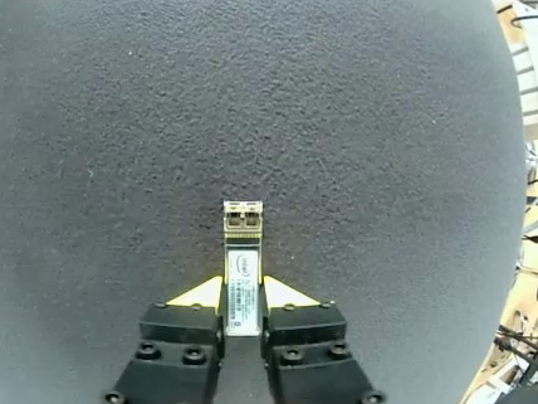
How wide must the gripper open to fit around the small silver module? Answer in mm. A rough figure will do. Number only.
14
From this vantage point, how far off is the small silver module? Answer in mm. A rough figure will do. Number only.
101
